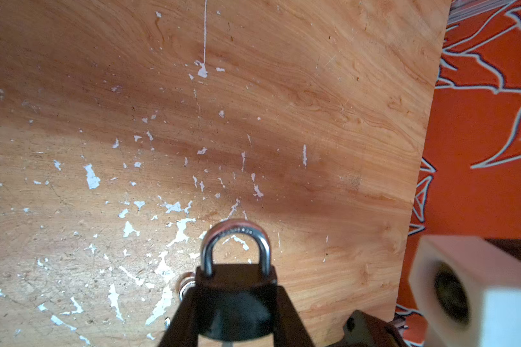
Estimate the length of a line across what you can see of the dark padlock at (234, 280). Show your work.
Physical size ≈ 3.2 cm
Edge pixels: (195, 280), (276, 280)
Apparent size = 276 − 195 = 81 px
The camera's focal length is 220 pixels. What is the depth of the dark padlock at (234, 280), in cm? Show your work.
Depth = focal length × physical size ÷ apparent size = 220 × 3.2 ÷ 81 = 8.7 cm
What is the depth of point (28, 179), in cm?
16.4
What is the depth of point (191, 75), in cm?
21.8
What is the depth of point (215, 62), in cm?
22.9
